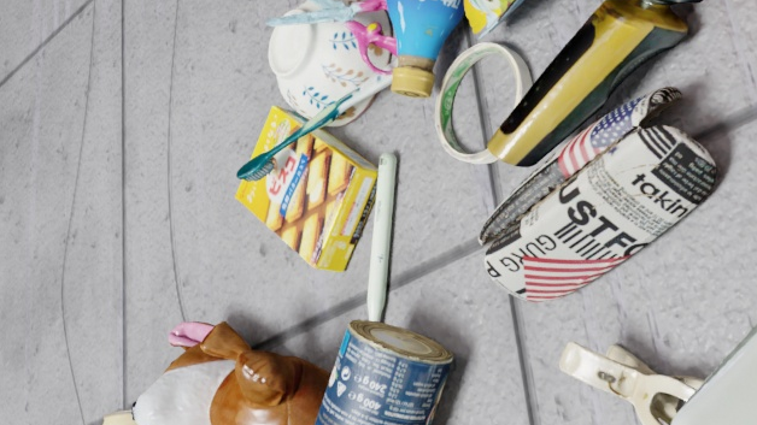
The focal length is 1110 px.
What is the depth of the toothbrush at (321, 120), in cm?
85.9
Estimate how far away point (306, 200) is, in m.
0.874
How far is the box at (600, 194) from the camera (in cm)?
67.3
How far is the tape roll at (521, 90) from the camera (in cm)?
77.9
